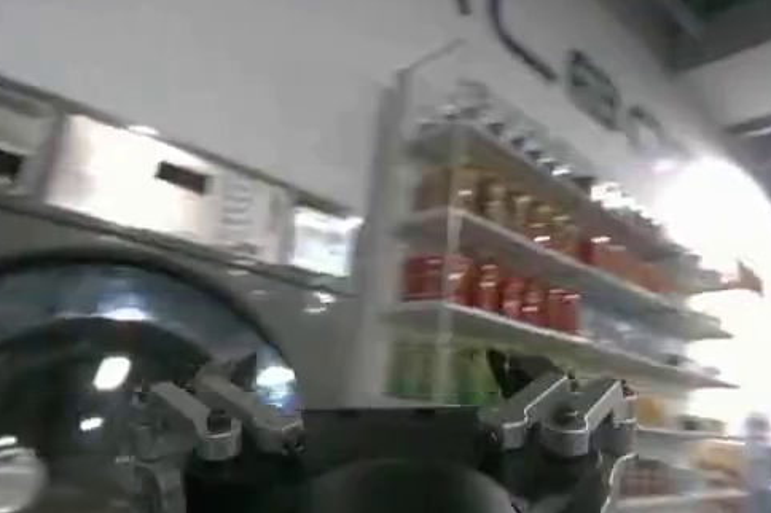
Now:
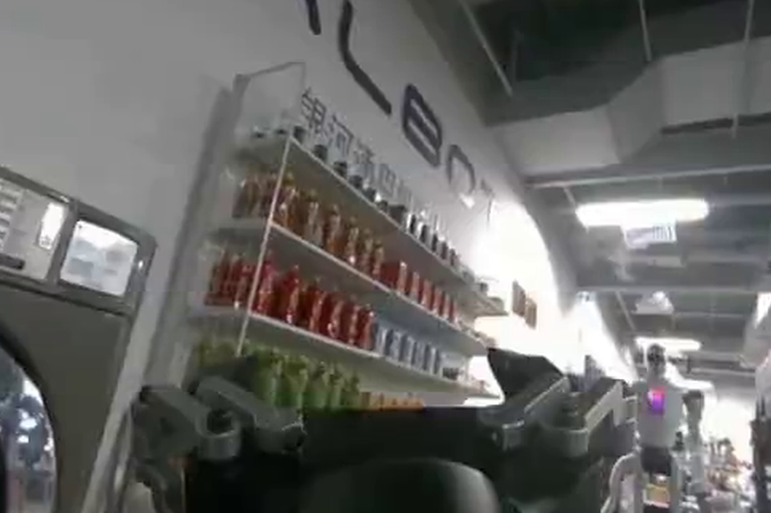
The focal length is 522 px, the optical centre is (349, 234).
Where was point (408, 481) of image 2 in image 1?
on the gripper
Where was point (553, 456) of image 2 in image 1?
on the gripper
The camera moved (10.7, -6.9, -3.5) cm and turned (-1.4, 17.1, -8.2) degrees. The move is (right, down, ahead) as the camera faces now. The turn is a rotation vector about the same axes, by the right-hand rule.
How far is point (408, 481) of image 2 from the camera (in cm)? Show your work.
Match in image 1: it moves with the camera, so can't triangulate
Depth ≈ 11.4 cm
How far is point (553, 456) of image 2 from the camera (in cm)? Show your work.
Match in image 1: it moves with the camera, so can't triangulate
Depth ≈ 13.3 cm
